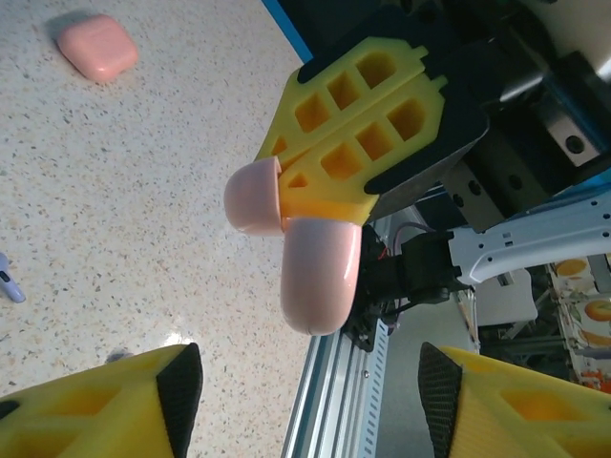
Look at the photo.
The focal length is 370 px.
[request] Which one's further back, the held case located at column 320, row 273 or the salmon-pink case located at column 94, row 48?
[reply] the salmon-pink case
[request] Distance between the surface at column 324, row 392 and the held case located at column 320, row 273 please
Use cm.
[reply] 38.0cm
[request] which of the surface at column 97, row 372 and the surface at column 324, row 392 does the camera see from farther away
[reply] the surface at column 324, row 392
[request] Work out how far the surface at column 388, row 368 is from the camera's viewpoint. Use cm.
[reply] 56.2cm
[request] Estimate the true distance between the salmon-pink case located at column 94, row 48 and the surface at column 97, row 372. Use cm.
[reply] 30.0cm
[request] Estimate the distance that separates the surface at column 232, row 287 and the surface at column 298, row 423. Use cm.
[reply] 15.8cm
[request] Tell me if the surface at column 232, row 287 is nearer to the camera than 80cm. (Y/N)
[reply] Y
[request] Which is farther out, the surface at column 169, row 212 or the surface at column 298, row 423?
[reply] the surface at column 298, row 423
